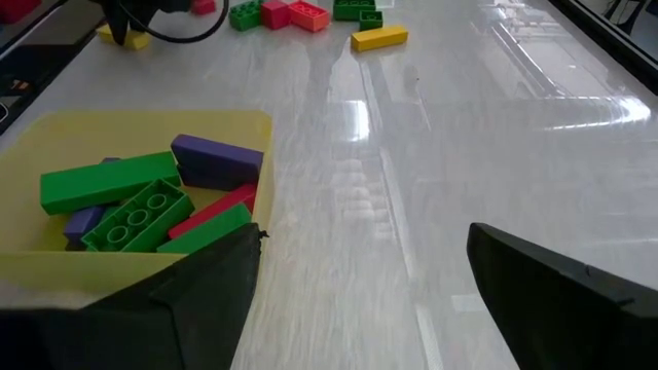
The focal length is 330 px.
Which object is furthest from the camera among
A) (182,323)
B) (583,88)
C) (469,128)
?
(583,88)

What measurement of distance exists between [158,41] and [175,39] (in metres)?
0.048

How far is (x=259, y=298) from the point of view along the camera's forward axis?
9.50 inches

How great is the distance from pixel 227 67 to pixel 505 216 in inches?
14.59

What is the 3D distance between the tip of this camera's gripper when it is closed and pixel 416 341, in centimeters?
14.9

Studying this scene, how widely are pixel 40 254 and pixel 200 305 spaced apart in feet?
0.581

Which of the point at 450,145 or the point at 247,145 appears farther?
the point at 450,145

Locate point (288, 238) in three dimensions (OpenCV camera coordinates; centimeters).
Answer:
(-3.2, 4.3, 27.3)

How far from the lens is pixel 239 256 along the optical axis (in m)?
0.090

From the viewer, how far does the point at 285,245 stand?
0.270 meters

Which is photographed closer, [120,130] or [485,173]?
[120,130]

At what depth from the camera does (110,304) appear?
60 mm

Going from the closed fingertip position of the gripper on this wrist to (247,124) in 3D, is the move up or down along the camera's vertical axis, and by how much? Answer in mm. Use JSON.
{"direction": "up", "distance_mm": 67}

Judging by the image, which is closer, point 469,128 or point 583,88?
point 469,128

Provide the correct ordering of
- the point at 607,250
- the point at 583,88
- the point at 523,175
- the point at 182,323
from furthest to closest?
1. the point at 583,88
2. the point at 523,175
3. the point at 607,250
4. the point at 182,323

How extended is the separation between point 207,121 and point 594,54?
51.2cm

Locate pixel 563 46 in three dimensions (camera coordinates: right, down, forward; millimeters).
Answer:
(332, -196, 471)

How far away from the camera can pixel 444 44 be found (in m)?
0.477

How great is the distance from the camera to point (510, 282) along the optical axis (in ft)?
0.277

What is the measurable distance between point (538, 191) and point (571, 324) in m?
0.277

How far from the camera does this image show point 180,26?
521 millimetres

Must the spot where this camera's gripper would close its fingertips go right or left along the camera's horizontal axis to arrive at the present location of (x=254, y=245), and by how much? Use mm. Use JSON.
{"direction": "left", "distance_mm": 33}

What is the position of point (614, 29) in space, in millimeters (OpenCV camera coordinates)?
(396, -217, 464)

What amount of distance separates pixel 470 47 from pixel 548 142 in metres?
0.196

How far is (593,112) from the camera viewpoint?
0.374m

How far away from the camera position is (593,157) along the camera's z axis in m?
0.329

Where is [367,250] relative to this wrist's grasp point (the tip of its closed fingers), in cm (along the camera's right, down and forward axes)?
(2.0, 3.2, 15.7)
